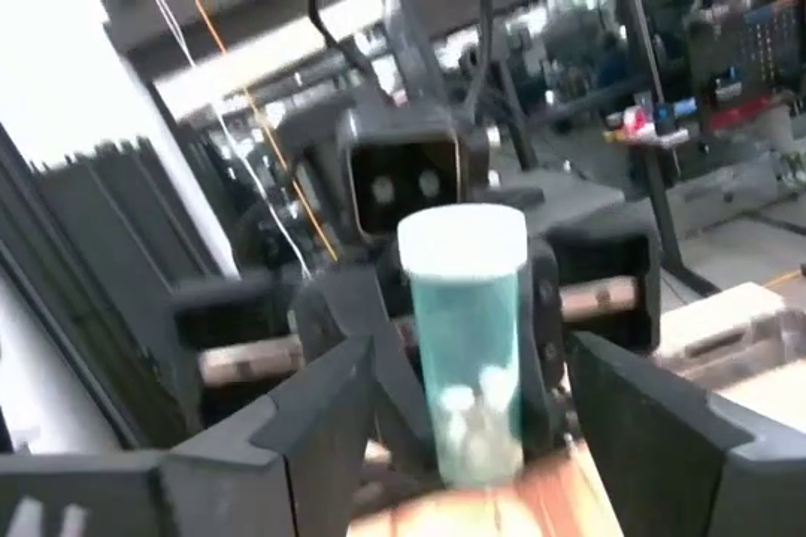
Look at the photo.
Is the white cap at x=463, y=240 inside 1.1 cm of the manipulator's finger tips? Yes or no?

No

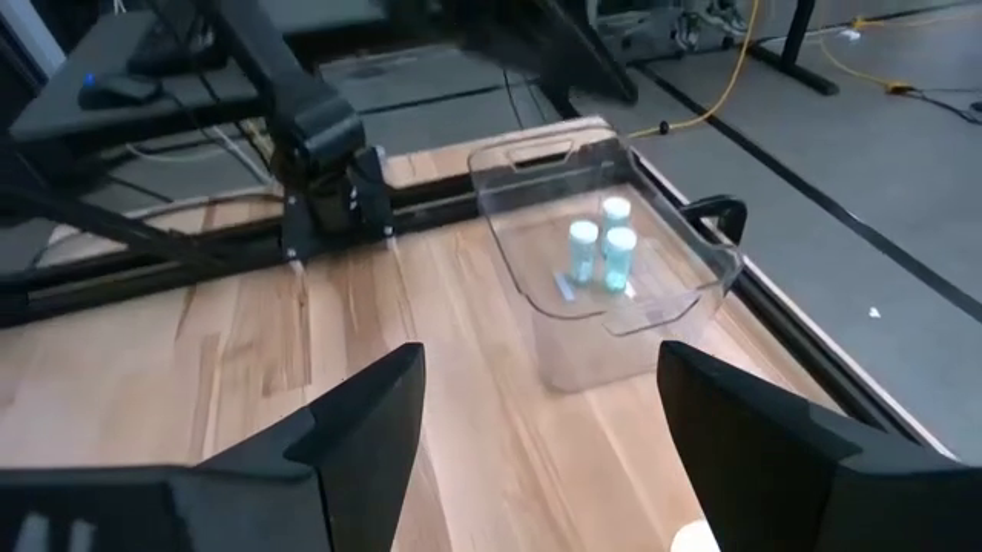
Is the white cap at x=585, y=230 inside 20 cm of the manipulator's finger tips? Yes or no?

No

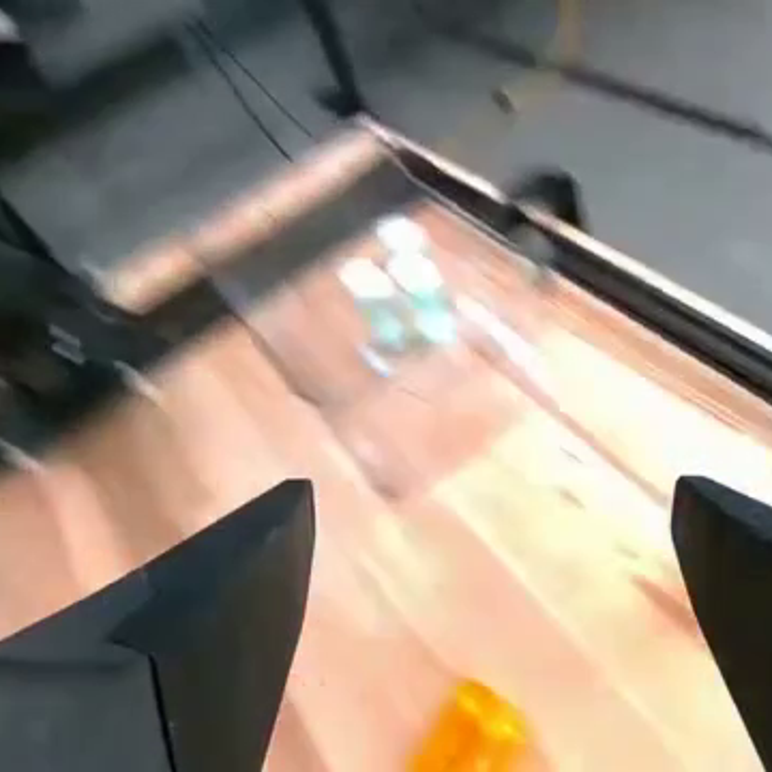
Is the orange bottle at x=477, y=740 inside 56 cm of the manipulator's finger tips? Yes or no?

Yes

